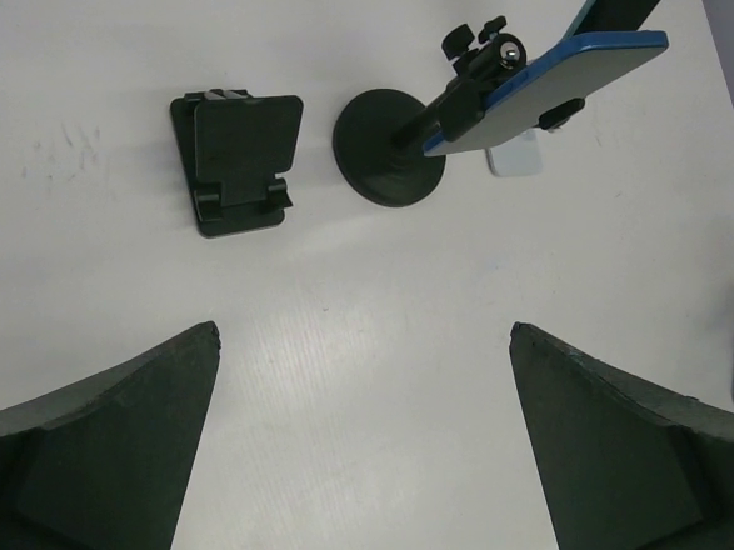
Compute the depth of the point at x=48, y=129 in camera coordinates.
Options: 52 centimetres | 36 centimetres
36 centimetres

What's the straight distance from the point at x=710, y=50 over to the point at x=39, y=231?
Options: 57 centimetres | 85 centimetres | 128 centimetres
85 centimetres

Which of these is closer to the viewer: the point at x=572, y=531 or the point at x=301, y=509?
Options: the point at x=572, y=531 | the point at x=301, y=509
the point at x=572, y=531

The point at x=710, y=50 or the point at x=483, y=200: which one is nearer the camera?
Options: the point at x=710, y=50 | the point at x=483, y=200
the point at x=483, y=200

what is distance of the point at x=39, y=231 to the camera
Options: 35 centimetres | 51 centimetres
35 centimetres

Find the distance between the point at x=95, y=119 and the camera.
Options: 55 centimetres | 25 centimetres | 81 centimetres | 37 centimetres
37 centimetres

